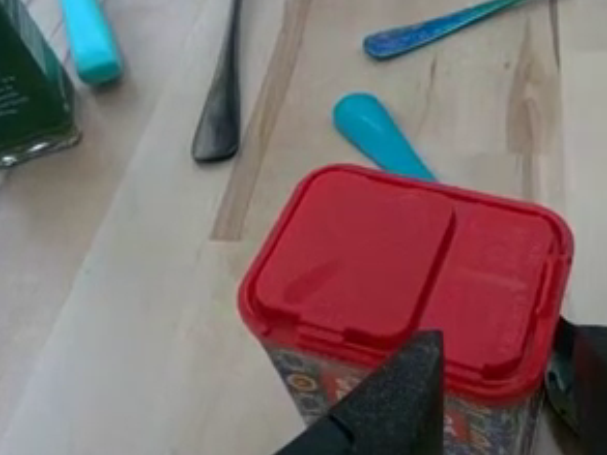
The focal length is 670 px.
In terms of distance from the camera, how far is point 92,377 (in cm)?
23.5

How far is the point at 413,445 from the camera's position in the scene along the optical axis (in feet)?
0.235

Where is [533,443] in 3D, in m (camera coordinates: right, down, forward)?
(0.067, 0.064, 0.187)

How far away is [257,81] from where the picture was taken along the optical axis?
0.311 m

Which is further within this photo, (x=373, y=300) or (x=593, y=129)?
(x=593, y=129)

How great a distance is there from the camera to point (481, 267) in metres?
0.134

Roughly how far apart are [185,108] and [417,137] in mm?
104

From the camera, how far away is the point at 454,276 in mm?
135

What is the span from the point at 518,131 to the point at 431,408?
204 mm

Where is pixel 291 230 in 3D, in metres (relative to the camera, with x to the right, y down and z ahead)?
(-0.002, 0.001, 0.151)

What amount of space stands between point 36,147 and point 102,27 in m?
0.070

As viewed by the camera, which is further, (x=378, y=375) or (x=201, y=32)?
(x=201, y=32)

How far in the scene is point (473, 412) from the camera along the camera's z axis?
0.431 ft

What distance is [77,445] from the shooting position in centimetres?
22.1

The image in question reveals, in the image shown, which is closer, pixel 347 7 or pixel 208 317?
pixel 208 317

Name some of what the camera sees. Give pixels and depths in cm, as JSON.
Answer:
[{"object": "red-lidded container", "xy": [400, 307], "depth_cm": 13.3}]

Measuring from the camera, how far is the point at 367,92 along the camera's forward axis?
29.3 centimetres

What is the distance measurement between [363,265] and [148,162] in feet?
0.563
